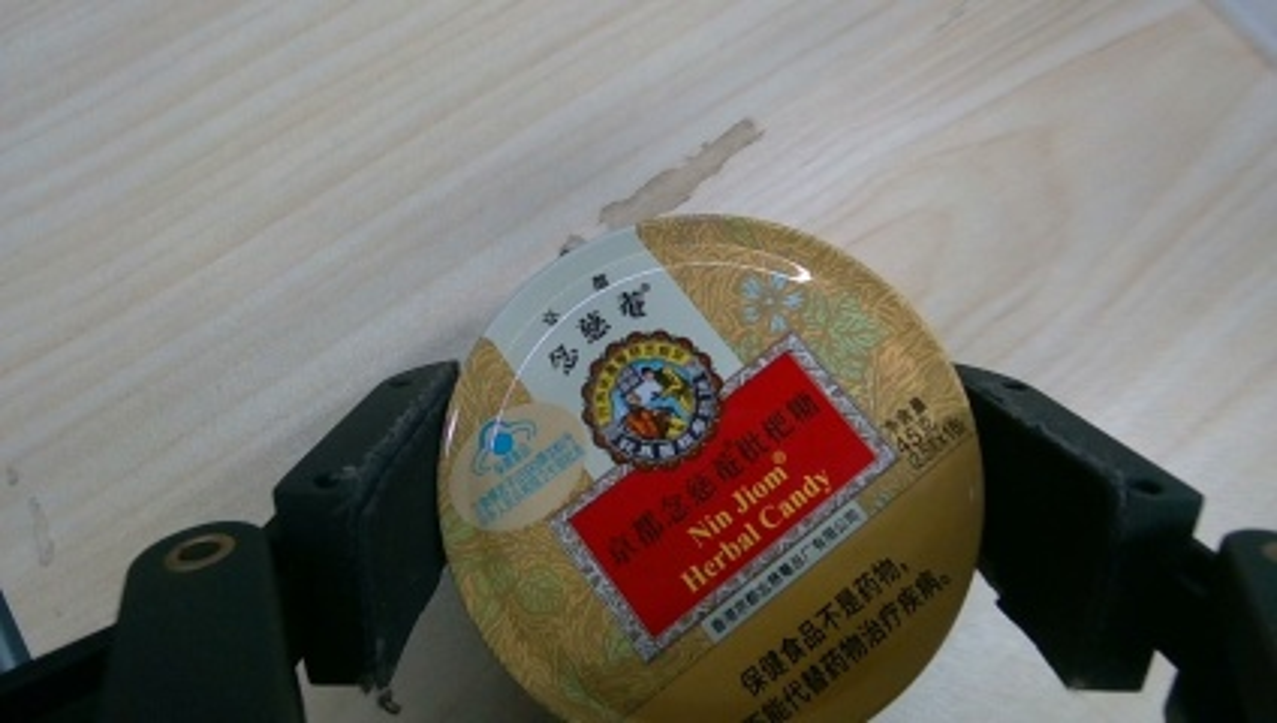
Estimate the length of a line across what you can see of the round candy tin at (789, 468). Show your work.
Physical size ~ 6.5 cm
Edge pixels: (444, 468), (977, 468)
Apparent size = 977 - 444 = 533 px
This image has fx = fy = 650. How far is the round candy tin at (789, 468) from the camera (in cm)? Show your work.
Depth = focal length * physical size / apparent size = 650 * 6.5 / 533 = 7.9 cm
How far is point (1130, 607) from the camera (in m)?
0.07
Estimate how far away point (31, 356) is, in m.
0.13
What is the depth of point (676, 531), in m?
0.08
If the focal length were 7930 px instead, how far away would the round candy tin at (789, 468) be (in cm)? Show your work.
Depth = focal length * physical size / apparent size = 7930 * 6.5 / 533 = 96.7 cm
